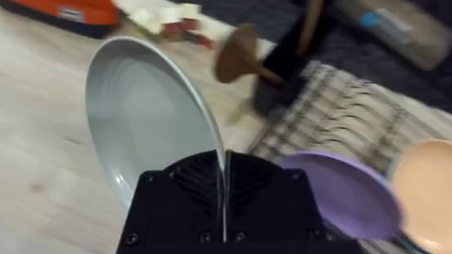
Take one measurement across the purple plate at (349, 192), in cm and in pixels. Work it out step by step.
Actual size: about 16.0 cm
Opposite edges: (293, 154), (399, 230)
Size in pixels = sqrt((399 - 293)^2 + (230 - 154)^2) = 130 px
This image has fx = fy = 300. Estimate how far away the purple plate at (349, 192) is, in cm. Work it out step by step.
Distance from the camera = focal length * actual size / size in pixels = 300 * 16.0 / 130 = 36.9 cm
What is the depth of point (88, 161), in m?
0.463
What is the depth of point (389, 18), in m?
1.645
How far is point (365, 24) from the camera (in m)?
1.725
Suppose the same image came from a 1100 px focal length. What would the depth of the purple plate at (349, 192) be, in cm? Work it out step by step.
Distance from the camera = focal length * actual size / size in pixels = 1100 * 16.0 / 130 = 135.4 cm
